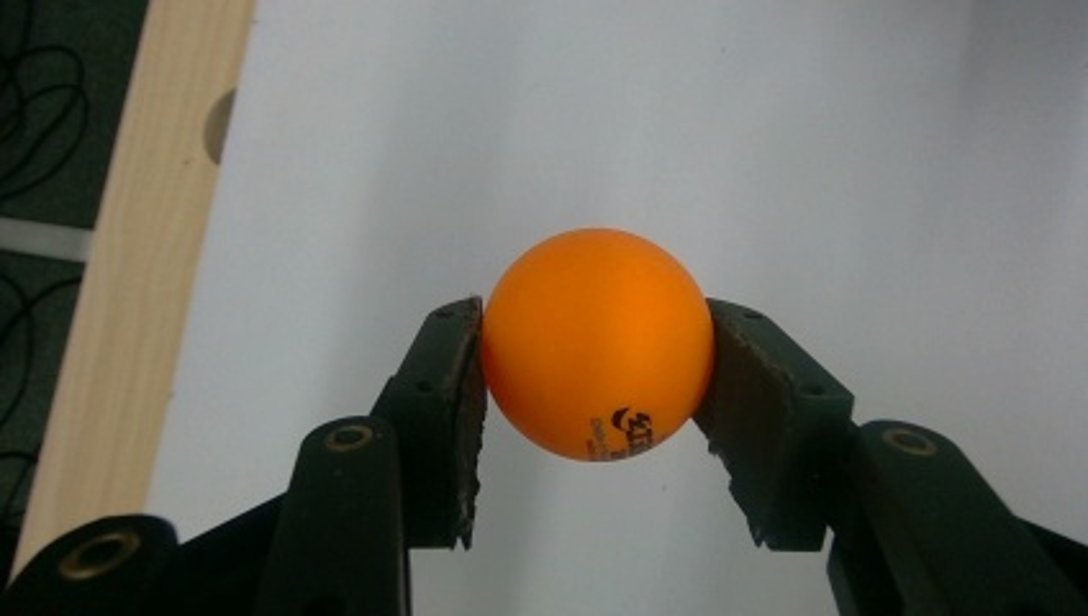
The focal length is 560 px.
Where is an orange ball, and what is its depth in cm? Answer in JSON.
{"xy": [599, 332], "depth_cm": 7.5}
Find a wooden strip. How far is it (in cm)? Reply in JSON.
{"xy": [96, 468], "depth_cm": 30.7}
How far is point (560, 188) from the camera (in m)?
0.252
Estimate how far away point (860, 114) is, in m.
0.230
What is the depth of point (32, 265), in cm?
117.7
